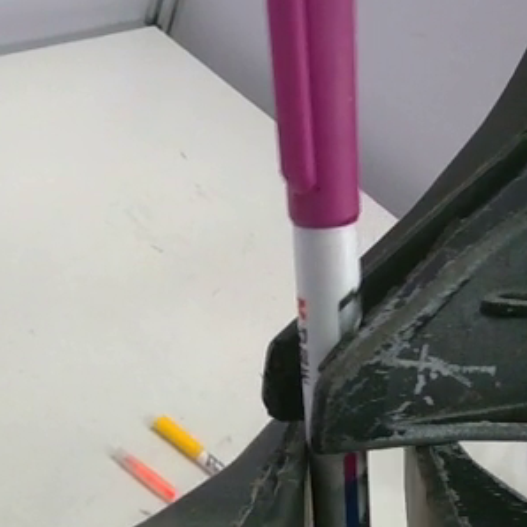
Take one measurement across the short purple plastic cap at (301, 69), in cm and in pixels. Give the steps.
Actual size ~ 1.1 cm
Endpoints: (273, 70), (355, 68)
Size in the image = sqrt((355 - 273)**2 + (70 - 68)**2) = 82 px
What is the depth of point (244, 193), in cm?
74.6
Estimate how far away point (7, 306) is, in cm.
53.4
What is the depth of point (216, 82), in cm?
86.2
